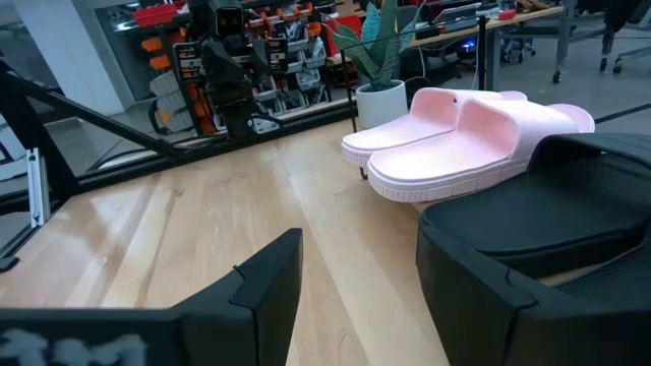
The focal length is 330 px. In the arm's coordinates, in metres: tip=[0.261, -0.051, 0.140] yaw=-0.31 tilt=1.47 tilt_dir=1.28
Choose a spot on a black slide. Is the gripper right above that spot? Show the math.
Black slide: pixel (549, 219)
Going straight down, the gripper lands: below the image
Error right in the image: about 0.127 m
Error up in the image: about 0.101 m
Image right, in the arm's axes = (cos(yaw), sin(yaw)) = (cos(-0.31), sin(-0.31)) = (0.952, -0.305)
Image up, in the arm's axes = (-sin(yaw), cos(yaw)) = (0.305, 0.952)
Move = error right * image right + error up * image up = 0.127 * (0.952, -0.305) + 0.101 * (0.305, 0.952) = (0.152, 0.057) m
New position = tip + move = (0.261, -0.051) + (0.152, 0.057) = (0.413, 0.006) m
Distance to move = sqrt(0.152^2 + 0.057^2) = 0.162 m
Lined up (within 0.02 m)? 0.162 >= 0.02, so no
